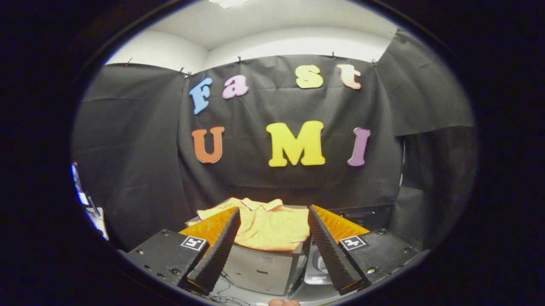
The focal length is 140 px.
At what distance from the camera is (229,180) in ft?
3.254

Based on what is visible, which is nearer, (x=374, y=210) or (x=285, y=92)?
(x=374, y=210)

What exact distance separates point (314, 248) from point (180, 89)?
1.712 metres

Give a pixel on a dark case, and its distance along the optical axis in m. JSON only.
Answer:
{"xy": [366, 216], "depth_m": 0.426}

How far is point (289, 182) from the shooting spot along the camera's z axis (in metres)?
0.899

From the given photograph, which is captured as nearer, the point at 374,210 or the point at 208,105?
the point at 374,210

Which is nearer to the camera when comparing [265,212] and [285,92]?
[265,212]

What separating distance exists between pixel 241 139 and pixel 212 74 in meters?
0.798

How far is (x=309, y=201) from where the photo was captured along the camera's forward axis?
88.5 cm

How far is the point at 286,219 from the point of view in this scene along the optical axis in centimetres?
41.4

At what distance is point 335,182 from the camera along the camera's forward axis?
840mm

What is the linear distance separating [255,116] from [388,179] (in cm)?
106.6

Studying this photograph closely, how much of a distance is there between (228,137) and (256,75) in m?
0.588

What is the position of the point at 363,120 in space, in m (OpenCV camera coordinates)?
(0.585, -0.265, 0.760)

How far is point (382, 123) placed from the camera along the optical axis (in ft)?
2.336

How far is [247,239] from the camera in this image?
0.298 metres

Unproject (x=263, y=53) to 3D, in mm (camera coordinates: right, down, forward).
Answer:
(-114, -1018, 862)

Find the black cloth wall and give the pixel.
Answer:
(140, 161)

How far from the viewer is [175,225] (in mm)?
777
